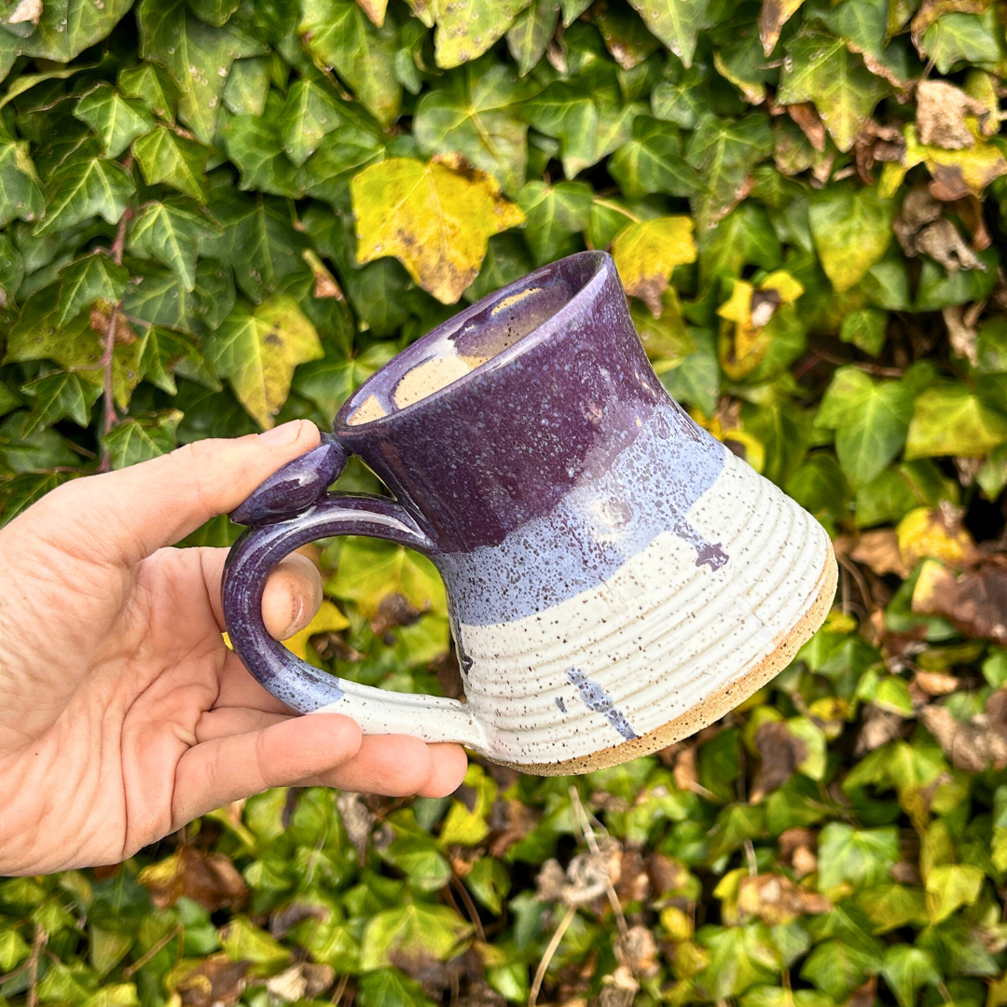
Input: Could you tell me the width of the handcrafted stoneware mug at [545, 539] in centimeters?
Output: 12.7
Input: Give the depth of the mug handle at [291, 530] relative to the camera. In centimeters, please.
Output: 35.7
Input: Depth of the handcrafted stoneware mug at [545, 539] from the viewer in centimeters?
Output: 34.4
